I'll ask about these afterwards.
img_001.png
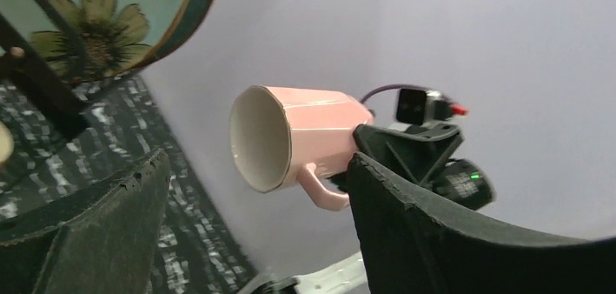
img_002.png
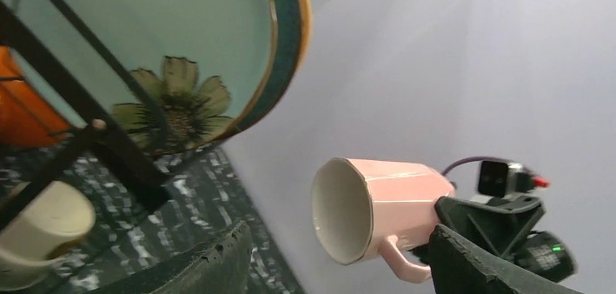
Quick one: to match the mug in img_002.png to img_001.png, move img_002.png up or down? Up
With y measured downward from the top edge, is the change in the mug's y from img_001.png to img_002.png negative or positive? Positive
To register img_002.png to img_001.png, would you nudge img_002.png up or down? Up
